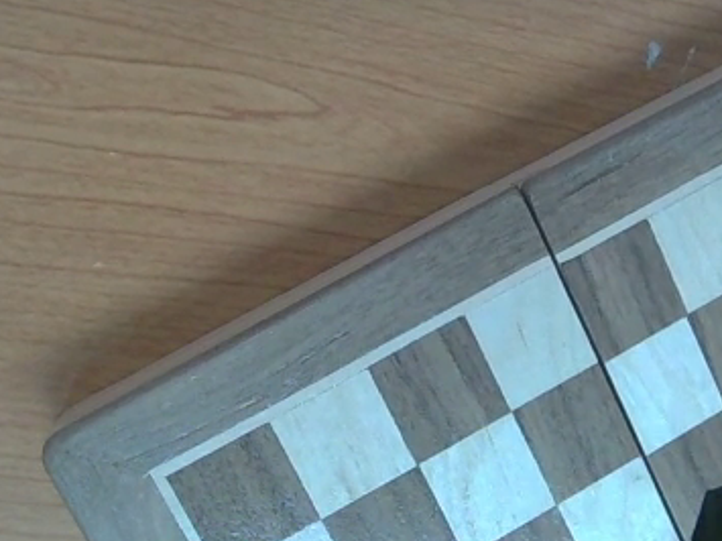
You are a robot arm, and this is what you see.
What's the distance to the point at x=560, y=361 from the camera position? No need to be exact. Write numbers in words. Twenty-two centimetres
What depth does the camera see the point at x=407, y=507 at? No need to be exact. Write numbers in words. Twenty-two centimetres
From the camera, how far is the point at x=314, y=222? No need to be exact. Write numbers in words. Twenty-three centimetres
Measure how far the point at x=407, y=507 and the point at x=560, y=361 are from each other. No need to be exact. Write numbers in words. Six centimetres
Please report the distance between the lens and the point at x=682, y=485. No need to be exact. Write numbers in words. Twenty-three centimetres
